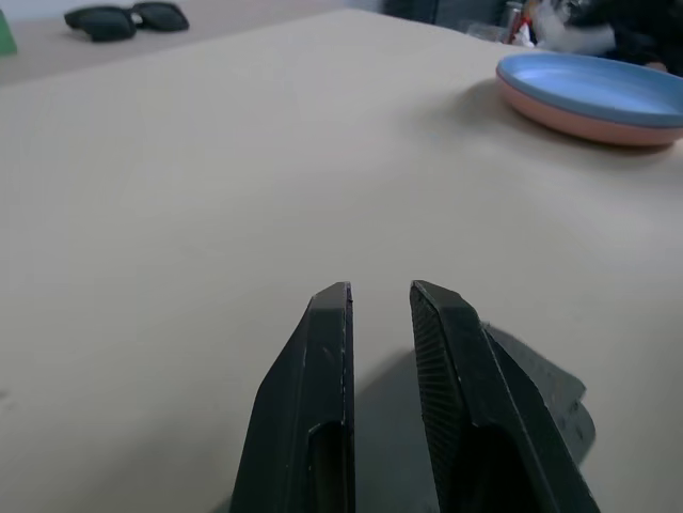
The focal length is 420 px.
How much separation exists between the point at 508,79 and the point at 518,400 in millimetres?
393

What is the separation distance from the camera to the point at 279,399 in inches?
2.48

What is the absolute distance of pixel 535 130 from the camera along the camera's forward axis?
14.41 inches

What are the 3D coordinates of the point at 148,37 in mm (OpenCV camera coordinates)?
(-235, -270, 509)

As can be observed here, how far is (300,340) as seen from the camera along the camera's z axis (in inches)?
2.89

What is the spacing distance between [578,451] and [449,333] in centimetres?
10.3

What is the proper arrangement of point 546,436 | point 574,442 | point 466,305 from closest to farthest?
point 546,436 < point 466,305 < point 574,442

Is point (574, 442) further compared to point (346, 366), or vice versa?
point (574, 442)

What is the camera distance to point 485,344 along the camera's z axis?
0.070 meters

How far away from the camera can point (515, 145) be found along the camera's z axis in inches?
13.35

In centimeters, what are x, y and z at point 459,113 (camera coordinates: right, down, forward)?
(10.7, -13.2, 38.1)

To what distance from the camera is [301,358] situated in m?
0.068

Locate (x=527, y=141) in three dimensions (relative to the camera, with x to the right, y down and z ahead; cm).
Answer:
(15.4, -9.7, 34.8)

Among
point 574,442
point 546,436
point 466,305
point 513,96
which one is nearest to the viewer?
point 546,436

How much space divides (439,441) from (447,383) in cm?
1.3

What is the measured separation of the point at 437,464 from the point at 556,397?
0.327 feet

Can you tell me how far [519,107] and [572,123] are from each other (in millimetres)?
50

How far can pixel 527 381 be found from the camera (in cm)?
6.6

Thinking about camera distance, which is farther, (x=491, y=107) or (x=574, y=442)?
(x=491, y=107)

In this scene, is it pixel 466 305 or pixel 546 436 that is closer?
pixel 546 436

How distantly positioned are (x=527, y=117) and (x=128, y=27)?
0.457 meters

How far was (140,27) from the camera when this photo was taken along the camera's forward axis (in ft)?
1.735

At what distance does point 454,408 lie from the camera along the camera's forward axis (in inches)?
2.46
